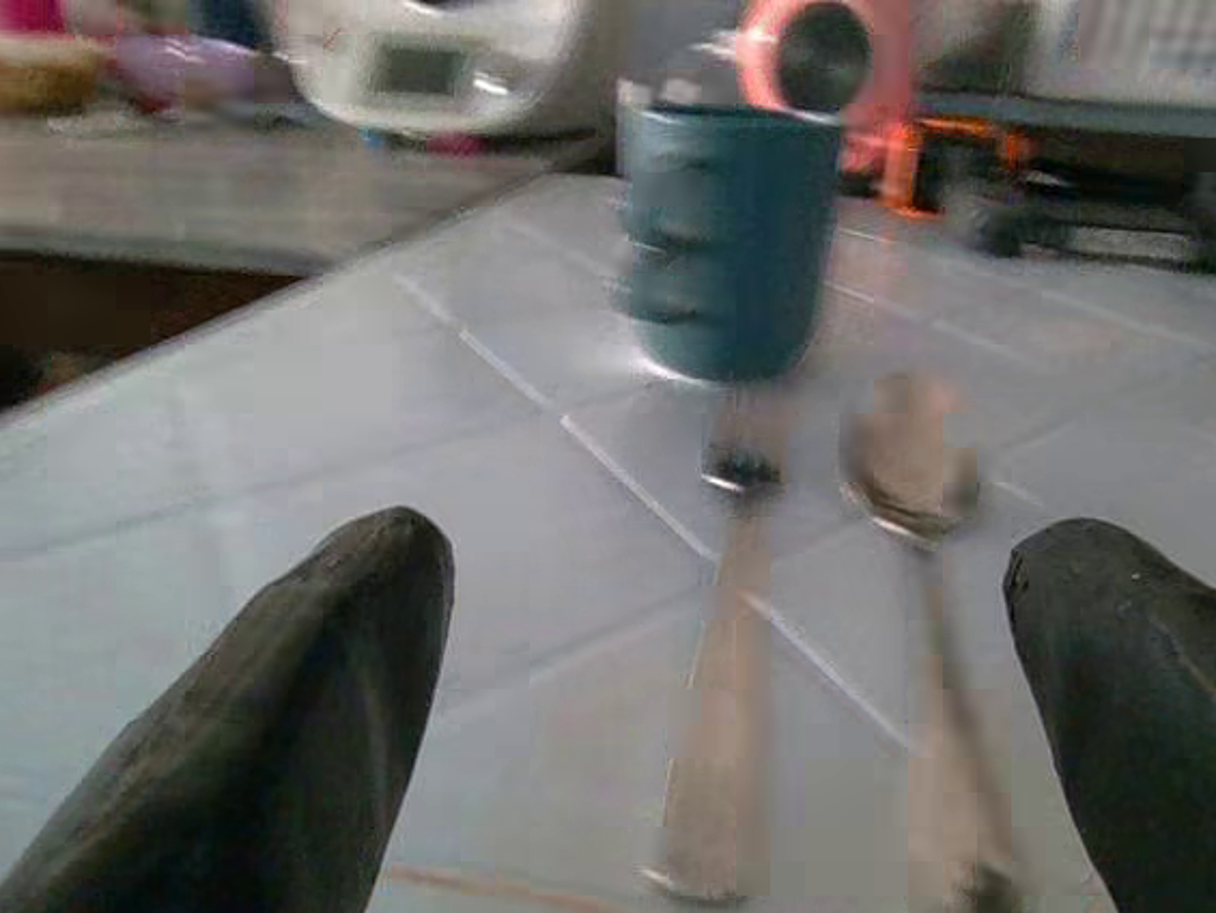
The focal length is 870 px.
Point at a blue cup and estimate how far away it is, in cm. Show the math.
Position in the image: (732, 184)
Endpoints: (631, 240), (827, 248)
Apparent size = sqrt((827 - 631)^2 + (248 - 240)^2) = 196 px
Actual size: about 6.8 cm
Distance = focal length * actual size / apparent size = 870 * 6.8 / 196 = 30.2 cm
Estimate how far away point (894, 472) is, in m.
0.250
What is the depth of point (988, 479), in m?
0.267
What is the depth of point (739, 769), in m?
0.153
